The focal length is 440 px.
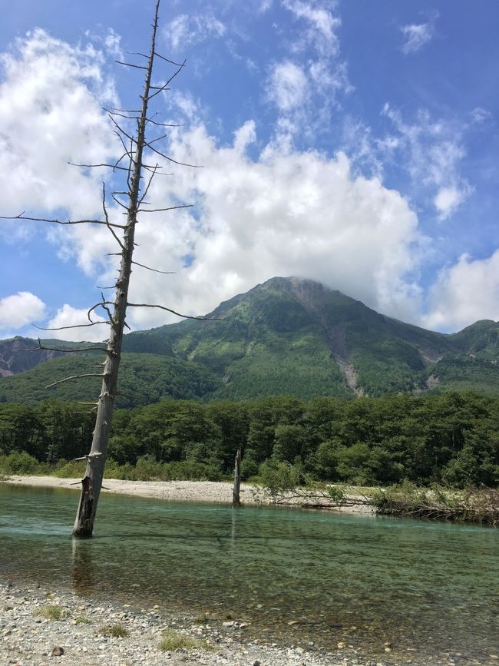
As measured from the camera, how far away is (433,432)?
71.1 metres

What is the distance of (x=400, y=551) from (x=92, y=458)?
12437 mm

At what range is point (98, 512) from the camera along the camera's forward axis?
2744 cm

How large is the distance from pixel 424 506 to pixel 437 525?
3.48m

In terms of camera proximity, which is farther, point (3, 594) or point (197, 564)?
point (197, 564)

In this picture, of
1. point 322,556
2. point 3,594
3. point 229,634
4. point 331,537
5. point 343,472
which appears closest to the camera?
point 229,634

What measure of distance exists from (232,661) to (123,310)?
12.3m

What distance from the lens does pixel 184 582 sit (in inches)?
423

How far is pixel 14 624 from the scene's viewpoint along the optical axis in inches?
280

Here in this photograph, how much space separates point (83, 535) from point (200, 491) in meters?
38.7

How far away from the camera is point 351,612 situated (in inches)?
353

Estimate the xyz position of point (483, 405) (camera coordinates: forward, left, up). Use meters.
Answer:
(75.44, -39.86, -12.44)

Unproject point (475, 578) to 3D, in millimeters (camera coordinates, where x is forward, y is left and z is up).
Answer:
(13266, -6780, -7367)

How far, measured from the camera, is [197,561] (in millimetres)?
13578

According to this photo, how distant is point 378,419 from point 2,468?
208 ft

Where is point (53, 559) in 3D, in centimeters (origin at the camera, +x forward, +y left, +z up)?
(1237, 548, -633)

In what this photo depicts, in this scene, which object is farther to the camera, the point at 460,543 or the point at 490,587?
the point at 460,543

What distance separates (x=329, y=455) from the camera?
6856 centimetres

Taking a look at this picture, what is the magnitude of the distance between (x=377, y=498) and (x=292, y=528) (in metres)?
15.4

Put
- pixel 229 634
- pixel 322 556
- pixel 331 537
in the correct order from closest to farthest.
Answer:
pixel 229 634 → pixel 322 556 → pixel 331 537

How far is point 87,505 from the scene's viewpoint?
50.9 feet

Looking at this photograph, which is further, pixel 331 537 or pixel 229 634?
pixel 331 537

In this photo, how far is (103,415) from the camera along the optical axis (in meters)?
15.6
